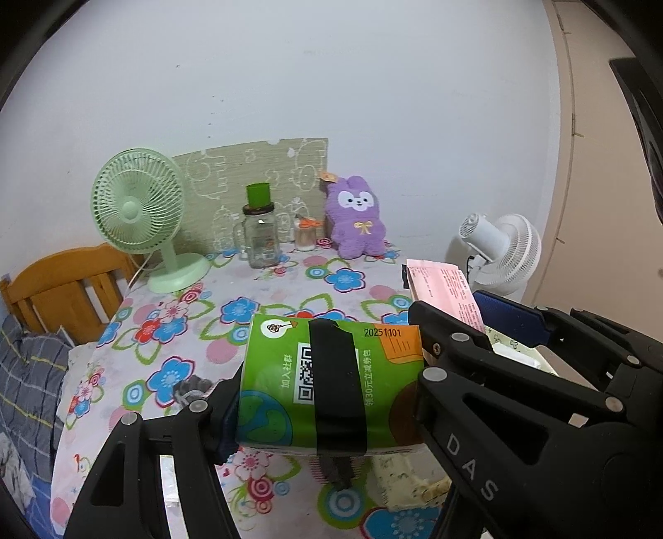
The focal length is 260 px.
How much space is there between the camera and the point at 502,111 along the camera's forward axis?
59.5 centimetres

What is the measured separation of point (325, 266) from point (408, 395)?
50.0 centimetres

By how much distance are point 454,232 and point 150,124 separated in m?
1.02

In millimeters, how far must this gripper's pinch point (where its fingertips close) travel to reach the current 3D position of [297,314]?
311

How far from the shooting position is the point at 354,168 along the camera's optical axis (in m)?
0.64

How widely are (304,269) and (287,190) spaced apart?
23.4cm

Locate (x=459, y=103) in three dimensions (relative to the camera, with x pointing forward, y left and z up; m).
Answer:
(0.572, -0.396, 0.591)

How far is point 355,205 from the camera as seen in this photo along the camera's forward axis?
59.4 centimetres

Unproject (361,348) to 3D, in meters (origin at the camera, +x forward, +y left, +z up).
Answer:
(0.099, -0.011, -0.023)

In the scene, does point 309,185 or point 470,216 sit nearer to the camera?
point 309,185

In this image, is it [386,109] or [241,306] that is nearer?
[241,306]

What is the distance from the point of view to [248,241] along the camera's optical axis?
1.753 ft

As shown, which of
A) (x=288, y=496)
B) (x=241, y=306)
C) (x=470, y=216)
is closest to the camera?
(x=288, y=496)

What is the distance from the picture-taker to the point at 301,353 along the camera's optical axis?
0.307ft

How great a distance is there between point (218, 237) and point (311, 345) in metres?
0.65

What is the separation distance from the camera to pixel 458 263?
0.92 metres

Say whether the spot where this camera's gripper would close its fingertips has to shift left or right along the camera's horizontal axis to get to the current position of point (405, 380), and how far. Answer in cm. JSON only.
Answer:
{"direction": "right", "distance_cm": 2.7}

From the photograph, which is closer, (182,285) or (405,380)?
(405,380)

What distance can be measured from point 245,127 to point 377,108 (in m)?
0.35

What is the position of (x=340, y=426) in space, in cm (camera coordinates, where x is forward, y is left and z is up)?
(7.9, -0.2, -4.7)

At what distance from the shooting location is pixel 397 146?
2.062ft

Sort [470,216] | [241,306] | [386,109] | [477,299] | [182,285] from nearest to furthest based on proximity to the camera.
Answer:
[477,299] < [241,306] < [182,285] < [386,109] < [470,216]

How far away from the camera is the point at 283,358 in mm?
91

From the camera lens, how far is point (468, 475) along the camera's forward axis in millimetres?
40

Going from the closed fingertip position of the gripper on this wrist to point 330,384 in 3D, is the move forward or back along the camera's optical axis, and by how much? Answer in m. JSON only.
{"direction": "back", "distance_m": 0.043}

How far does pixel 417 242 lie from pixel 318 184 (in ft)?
1.27

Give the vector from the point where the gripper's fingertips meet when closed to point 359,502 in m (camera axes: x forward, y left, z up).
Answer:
(0.054, -0.025, -0.172)
